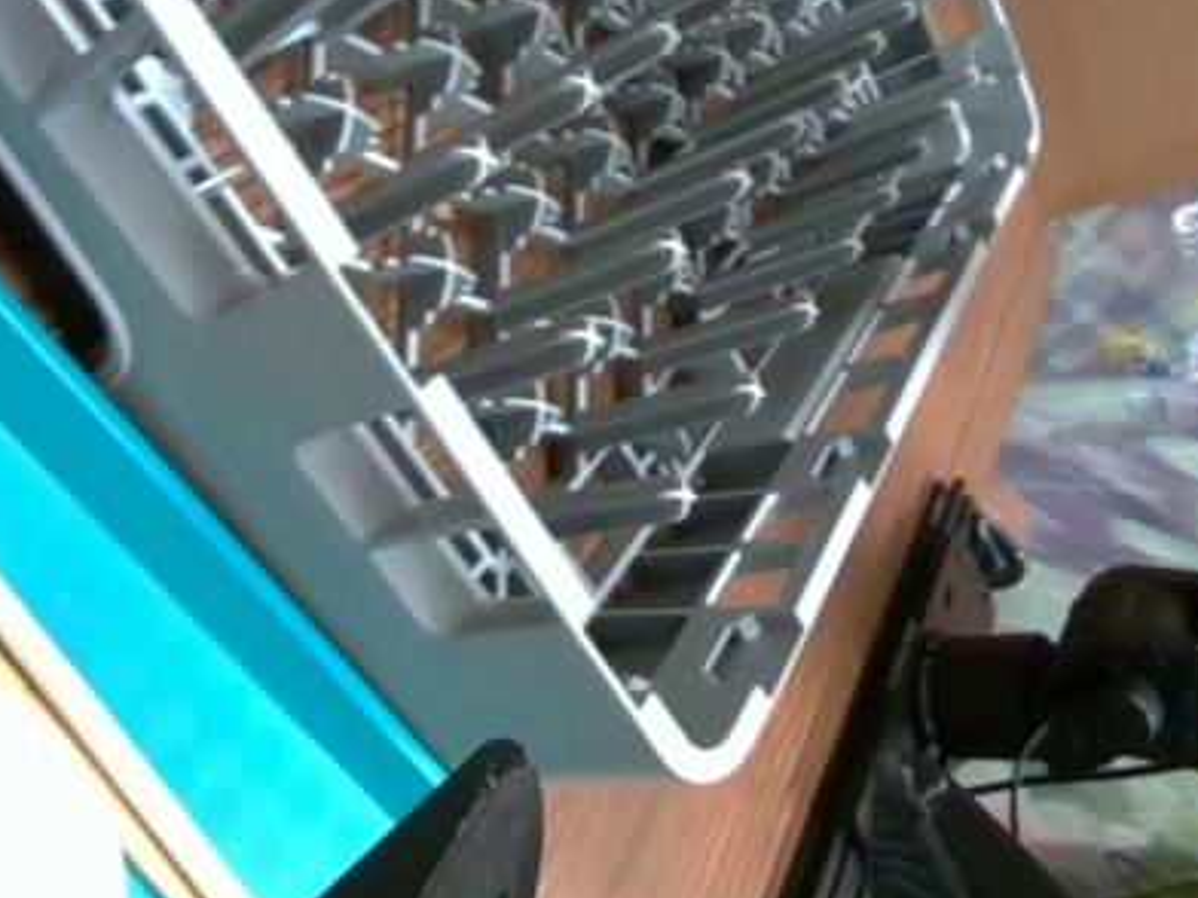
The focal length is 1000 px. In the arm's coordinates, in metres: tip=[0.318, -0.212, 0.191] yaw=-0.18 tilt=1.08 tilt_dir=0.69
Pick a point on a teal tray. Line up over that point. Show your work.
Teal tray: at (294, 768)
Where the gripper would land: (81, 749)
Error right in the image ≈ 0.072 m
Error up in the image ≈ -0.007 m
Image right, in the arm's axes = (cos(yaw), sin(yaw)) = (cos(-0.18), sin(-0.18)) = (0.984, -0.179)
Image up, in the arm's axes = (-sin(yaw), cos(yaw)) = (0.179, 0.984)
Move = error right * image right + error up * image up = 0.072 * (0.984, -0.179) + (-0.007) * (0.179, 0.984) = (0.070, -0.020) m
Goal = tip + move = (0.318, -0.212) + (0.070, -0.020) = (0.388, -0.232) m
Length of the move = sqrt(0.070^2 + (-0.020)^2) = 0.073 m
Lined up already (within 0.02 m)? 0.073 >= 0.02, so no
